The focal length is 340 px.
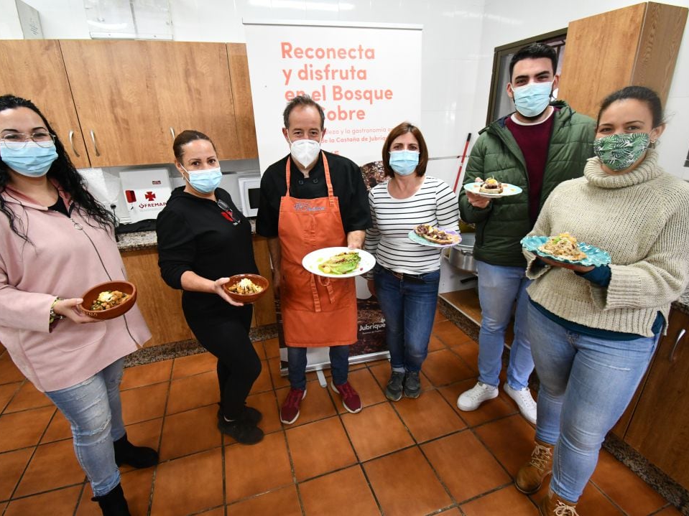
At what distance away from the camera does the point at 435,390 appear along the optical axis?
2.29m

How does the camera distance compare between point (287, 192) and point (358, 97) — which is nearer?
point (287, 192)

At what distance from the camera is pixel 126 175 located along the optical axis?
257cm

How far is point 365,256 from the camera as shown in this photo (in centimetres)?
169

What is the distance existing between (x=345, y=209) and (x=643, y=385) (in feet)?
5.29

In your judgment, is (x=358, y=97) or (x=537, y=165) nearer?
(x=537, y=165)

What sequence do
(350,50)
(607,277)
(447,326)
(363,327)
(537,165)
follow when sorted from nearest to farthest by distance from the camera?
(607,277)
(537,165)
(350,50)
(363,327)
(447,326)

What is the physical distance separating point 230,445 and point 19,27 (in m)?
2.95

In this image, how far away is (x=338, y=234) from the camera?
1.77m

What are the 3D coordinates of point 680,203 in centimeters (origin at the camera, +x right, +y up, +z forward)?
(100, 16, 106)

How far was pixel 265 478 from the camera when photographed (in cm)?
173

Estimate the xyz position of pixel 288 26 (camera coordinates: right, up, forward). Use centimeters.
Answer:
(-33, 136, 201)

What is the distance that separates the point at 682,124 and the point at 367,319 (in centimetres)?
221

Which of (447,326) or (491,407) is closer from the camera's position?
(491,407)

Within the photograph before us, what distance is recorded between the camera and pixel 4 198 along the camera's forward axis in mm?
1072

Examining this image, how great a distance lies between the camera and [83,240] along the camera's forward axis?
3.99ft

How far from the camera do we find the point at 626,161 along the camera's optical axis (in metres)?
1.11

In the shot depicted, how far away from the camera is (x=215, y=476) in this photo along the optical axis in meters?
1.74

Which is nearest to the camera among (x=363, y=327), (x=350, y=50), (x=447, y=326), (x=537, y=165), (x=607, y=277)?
(x=607, y=277)

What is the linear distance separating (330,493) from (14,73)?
3.08 m

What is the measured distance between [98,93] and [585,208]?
2855 millimetres

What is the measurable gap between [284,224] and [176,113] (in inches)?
57.1

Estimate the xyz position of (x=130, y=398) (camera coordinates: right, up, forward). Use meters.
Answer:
(-1.47, -0.96, 2.29)
